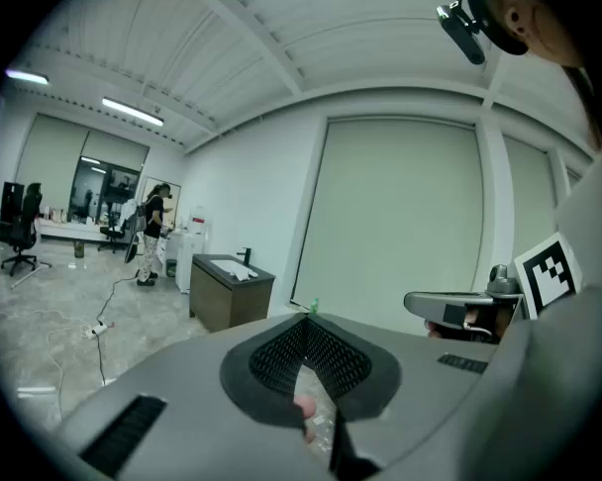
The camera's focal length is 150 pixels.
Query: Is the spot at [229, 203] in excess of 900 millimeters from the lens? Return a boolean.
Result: True
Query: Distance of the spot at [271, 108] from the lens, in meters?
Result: The depth is 1.490 meters.
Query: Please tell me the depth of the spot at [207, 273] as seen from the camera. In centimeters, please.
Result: About 116.9 centimeters from the camera.
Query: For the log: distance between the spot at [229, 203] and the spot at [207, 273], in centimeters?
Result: Looks like 104.2 centimeters.
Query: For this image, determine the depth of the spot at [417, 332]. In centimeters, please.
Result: Somewhere near 91.3 centimeters.
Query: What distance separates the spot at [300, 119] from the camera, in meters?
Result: Around 1.421 meters.
